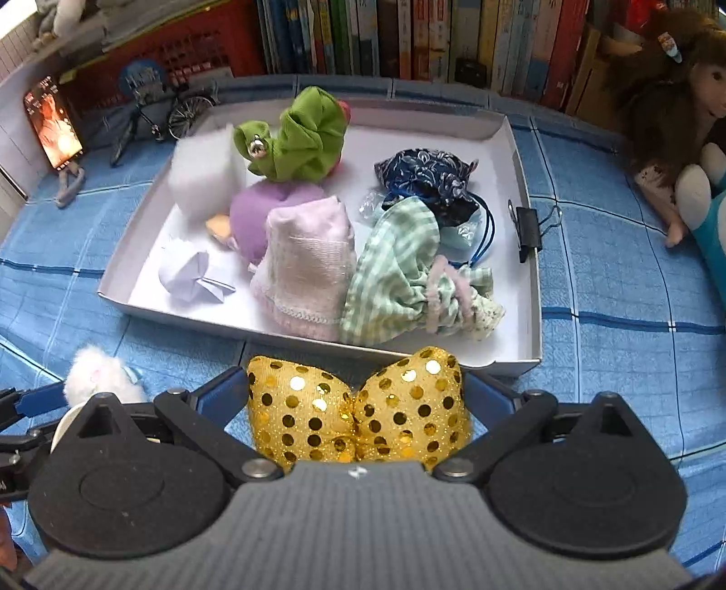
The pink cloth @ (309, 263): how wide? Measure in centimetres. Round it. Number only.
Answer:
5
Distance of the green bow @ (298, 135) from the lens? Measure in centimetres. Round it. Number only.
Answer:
20
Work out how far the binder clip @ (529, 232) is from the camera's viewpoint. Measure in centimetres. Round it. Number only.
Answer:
19
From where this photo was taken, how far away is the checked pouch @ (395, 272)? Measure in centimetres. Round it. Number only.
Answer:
16
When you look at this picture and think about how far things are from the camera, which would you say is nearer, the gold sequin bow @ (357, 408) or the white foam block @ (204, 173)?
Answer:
gold sequin bow
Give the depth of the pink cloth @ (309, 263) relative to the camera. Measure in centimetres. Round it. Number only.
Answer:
16
